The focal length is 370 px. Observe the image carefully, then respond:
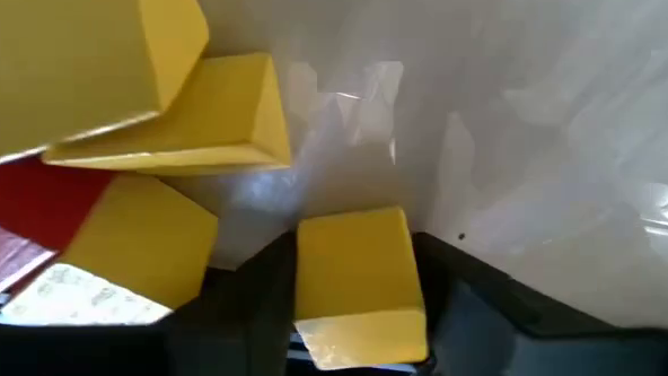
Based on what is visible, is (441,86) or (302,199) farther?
(302,199)

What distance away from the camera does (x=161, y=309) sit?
8.5 centimetres

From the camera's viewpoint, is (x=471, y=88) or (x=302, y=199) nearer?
(x=471, y=88)

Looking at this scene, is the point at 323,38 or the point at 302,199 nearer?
the point at 323,38

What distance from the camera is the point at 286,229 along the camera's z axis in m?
0.109

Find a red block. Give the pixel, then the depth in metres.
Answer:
(23, 223), 0.065 metres

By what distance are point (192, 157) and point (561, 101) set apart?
0.077m

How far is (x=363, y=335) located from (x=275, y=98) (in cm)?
5.8

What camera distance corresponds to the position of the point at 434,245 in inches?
3.74

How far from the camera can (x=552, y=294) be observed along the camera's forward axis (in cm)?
13.4

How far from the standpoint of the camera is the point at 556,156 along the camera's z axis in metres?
0.091

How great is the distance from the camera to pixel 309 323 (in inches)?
3.38

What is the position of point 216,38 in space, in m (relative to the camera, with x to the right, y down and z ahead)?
(-0.023, -0.029, 0.070)

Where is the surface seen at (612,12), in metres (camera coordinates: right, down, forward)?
(0.051, -0.032, 0.068)

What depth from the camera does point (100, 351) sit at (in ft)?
0.114

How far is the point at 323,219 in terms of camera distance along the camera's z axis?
102 millimetres

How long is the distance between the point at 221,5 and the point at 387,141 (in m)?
0.045

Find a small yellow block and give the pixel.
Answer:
(360, 283)

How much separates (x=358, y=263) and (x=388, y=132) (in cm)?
3.2
